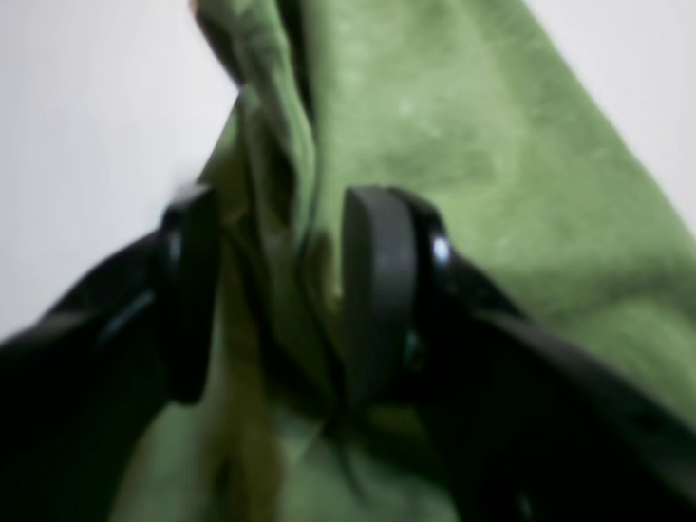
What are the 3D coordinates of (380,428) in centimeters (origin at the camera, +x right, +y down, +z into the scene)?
(1.0, 5.4, 17.0)

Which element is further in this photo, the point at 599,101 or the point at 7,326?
the point at 599,101

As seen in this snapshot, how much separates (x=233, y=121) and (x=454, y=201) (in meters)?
0.09

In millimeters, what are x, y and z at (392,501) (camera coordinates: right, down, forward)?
(14, 77, 169)

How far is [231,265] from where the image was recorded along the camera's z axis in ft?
0.59

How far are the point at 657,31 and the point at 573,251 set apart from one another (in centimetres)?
13.5

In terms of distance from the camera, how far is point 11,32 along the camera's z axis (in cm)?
20.5

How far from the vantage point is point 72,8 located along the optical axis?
0.21m

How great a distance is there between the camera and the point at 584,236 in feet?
0.69

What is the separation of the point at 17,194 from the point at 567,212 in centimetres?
21.4

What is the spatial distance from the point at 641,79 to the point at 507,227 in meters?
0.12

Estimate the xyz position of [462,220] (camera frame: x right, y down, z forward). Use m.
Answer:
(0.040, -0.015, 0.192)

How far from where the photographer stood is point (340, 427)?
0.564 ft

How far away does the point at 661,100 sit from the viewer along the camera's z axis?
249 mm

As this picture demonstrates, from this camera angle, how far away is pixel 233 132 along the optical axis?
0.668ft

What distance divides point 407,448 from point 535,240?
0.296 ft

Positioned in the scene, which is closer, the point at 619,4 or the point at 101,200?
the point at 101,200

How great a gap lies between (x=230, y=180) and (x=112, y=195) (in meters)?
0.05

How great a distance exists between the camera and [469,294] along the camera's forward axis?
88 mm

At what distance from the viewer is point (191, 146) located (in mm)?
204

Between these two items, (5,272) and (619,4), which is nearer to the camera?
(5,272)
